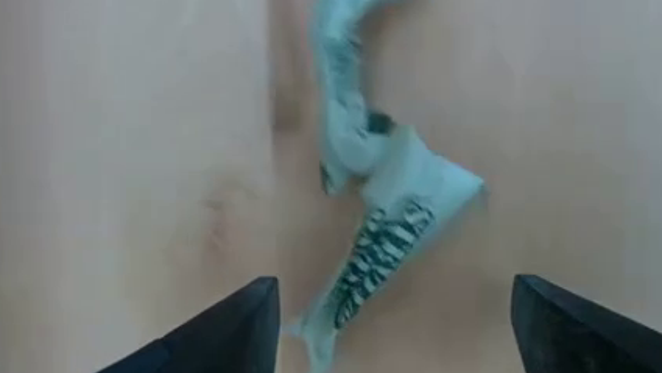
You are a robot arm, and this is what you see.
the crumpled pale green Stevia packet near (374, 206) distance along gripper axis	0.6 centimetres
